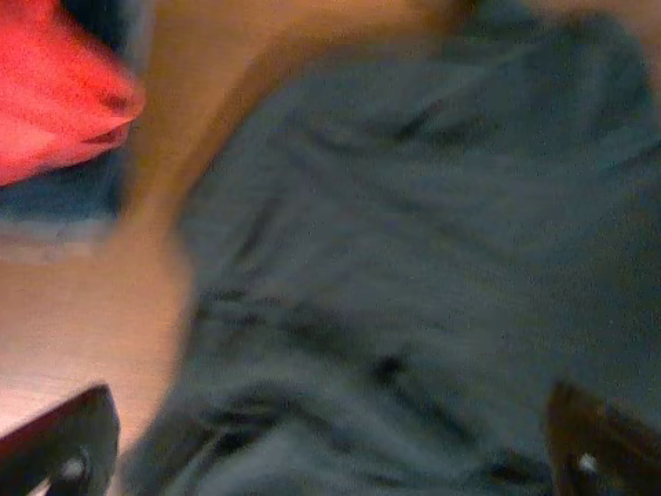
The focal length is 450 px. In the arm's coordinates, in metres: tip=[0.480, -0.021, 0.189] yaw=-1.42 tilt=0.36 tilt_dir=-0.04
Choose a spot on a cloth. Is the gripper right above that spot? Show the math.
Cloth: pixel (18, 98)
Spot straight below the gripper: (310, 269)
Gap right in the picture ~ -0.129 m
Gap up in the picture ~ 0.086 m
Picture right, in the arm's axes = (cos(yaw), sin(yaw)) = (cos(-1.42), sin(-1.42)) = (0.150, -0.989)
Picture up, in the arm's axes = (-sin(yaw), cos(yaw)) = (0.989, 0.150)
Move = gap right * picture right + gap up * picture up = -0.129 * (0.150, -0.989) + 0.086 * (0.989, 0.150) = (0.066, 0.140) m
New position = tip + move = (0.480, -0.021) + (0.066, 0.140) = (0.546, 0.119) m
Distance to move = sqrt(0.066**2 + 0.140**2) = 0.155 m
Lined up (within 0.02 m)? 0.155 >= 0.02, so no
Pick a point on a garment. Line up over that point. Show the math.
Garment: pixel (467, 243)
Spot straight below the gripper: (310, 269)
Gap right in the picture ~ 0.104 m
Gap up in the picture ~ 0.018 m
Picture right, in the arm's axes = (cos(yaw), sin(yaw)) = (cos(-1.42), sin(-1.42)) = (0.150, -0.989)
Picture up, in the arm's axes = (-sin(yaw), cos(yaw)) = (0.989, 0.150)
Move = gap right * picture right + gap up * picture up = 0.104 * (0.150, -0.989) + 0.018 * (0.989, 0.150) = (0.033, -0.100) m
New position = tip + move = (0.480, -0.021) + (0.033, -0.100) = (0.513, -0.121) m
Distance to move = sqrt(0.033**2 + (-0.100)**2) = 0.105 m
Lined up already (within 0.02 m)? 0.105 >= 0.02, so no
